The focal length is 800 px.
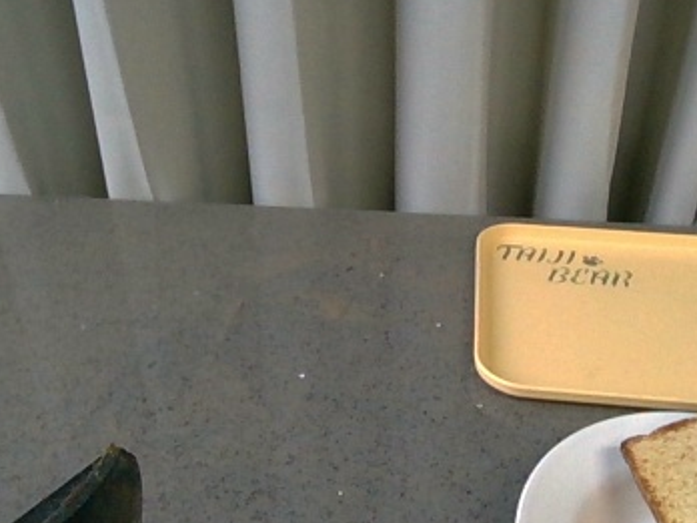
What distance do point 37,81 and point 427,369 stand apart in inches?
17.27

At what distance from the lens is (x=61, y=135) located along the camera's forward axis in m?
0.748

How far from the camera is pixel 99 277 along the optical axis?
0.643 meters

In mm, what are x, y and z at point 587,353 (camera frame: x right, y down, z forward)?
(162, 62, 532)

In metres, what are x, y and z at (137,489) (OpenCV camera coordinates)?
(-0.027, 0.029, 0.101)

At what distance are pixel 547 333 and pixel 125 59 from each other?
38.8 centimetres

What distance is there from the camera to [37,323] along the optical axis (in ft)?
1.919

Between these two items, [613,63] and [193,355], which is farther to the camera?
[613,63]

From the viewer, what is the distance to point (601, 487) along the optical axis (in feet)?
1.303

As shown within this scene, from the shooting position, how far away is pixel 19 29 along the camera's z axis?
2.250 feet

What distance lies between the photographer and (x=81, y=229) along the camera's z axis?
71.8 cm

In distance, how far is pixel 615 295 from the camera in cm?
59.6

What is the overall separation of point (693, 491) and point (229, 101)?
51.6 cm

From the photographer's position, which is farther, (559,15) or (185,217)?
(185,217)

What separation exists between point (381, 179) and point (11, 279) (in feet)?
1.073

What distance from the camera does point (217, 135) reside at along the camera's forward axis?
733 mm

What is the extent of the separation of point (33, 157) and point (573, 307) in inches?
19.38

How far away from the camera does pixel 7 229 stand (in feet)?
2.377

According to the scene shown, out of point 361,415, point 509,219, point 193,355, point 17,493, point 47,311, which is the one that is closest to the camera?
point 17,493

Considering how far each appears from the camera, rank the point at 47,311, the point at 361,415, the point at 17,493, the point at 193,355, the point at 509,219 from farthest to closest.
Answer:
the point at 509,219
the point at 47,311
the point at 193,355
the point at 361,415
the point at 17,493

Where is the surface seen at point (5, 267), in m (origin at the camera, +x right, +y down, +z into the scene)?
(-0.278, 0.006, 0.660)

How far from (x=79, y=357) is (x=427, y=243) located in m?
0.296

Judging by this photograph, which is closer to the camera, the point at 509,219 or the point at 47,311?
the point at 47,311
